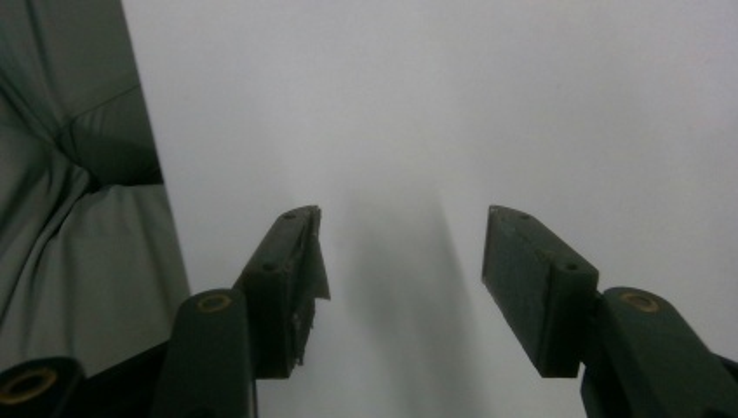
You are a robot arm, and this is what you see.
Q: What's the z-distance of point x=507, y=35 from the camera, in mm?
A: Around 139 mm.
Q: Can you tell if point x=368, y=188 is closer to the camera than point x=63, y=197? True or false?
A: true
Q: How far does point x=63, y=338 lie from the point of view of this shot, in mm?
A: I'd say 190 mm.
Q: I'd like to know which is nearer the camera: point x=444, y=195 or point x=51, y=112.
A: Should be point x=444, y=195.
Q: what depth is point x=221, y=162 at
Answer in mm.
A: 120 mm or so.
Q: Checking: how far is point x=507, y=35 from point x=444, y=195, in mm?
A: I'd say 67 mm.
